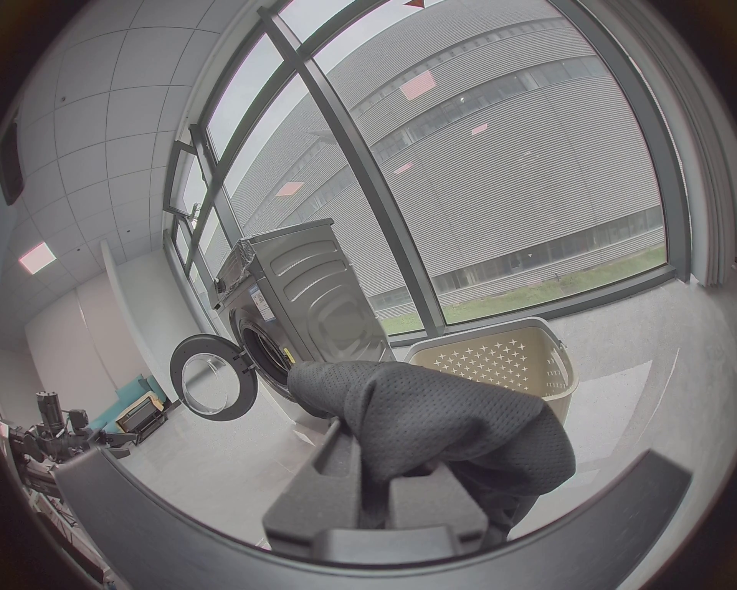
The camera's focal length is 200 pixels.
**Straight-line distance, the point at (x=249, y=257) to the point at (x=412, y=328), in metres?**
Approximately 1.054m.

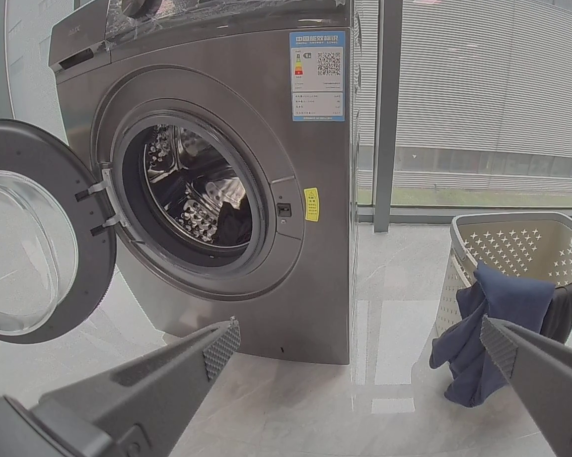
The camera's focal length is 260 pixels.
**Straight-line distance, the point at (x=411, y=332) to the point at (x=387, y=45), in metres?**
Approximately 0.925m.

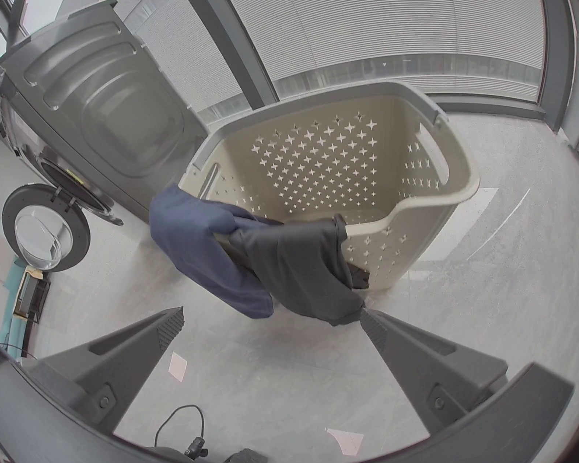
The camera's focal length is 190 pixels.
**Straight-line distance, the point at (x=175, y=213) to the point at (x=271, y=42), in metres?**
Approximately 0.840m.

